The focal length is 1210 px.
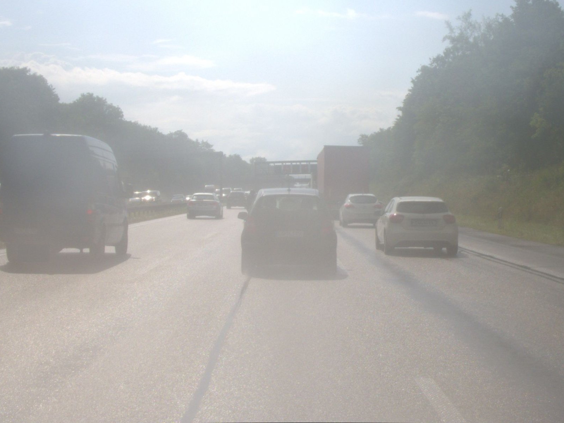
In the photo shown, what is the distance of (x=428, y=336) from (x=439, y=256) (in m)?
15.5

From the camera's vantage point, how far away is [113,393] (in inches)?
355

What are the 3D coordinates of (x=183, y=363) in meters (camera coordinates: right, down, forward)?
(-0.86, 1.31, 10.54)

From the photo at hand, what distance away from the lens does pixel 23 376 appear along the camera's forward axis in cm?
977

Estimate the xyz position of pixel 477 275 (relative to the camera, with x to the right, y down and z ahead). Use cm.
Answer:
(350, 114, 2153)

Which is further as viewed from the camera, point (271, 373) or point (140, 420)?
point (271, 373)

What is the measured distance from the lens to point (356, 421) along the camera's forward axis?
804 centimetres

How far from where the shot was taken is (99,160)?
24.2m

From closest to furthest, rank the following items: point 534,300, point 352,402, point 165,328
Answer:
1. point 352,402
2. point 165,328
3. point 534,300

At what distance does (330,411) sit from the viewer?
835 cm

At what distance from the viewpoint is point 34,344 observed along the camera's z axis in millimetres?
11770

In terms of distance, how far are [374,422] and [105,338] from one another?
487cm

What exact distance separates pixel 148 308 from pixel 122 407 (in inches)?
283

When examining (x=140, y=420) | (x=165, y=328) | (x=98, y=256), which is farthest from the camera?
(x=98, y=256)

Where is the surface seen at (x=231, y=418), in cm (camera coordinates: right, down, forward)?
(-34, 137, 807)

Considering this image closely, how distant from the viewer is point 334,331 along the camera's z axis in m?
13.0

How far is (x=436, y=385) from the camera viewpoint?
9.39 metres

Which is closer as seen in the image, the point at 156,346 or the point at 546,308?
the point at 156,346

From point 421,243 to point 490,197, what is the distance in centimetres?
4791

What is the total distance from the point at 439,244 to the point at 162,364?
60.9 feet

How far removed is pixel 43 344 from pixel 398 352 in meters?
3.43

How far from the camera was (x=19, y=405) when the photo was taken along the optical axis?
8.37 meters
